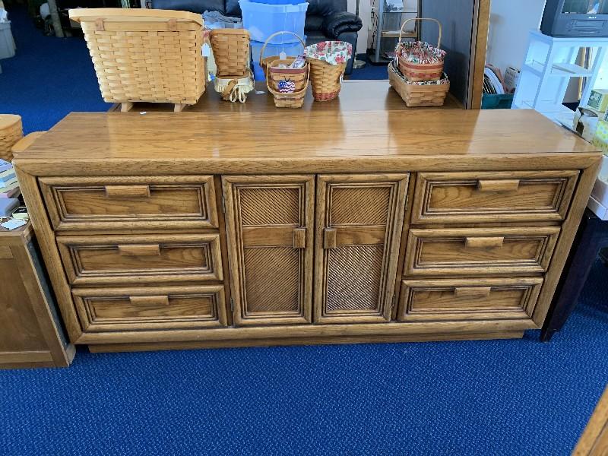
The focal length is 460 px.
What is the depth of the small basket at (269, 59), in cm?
171.7
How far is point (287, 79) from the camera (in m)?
1.590
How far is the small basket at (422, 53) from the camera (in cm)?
163.4
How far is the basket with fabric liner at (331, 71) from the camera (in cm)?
164.7
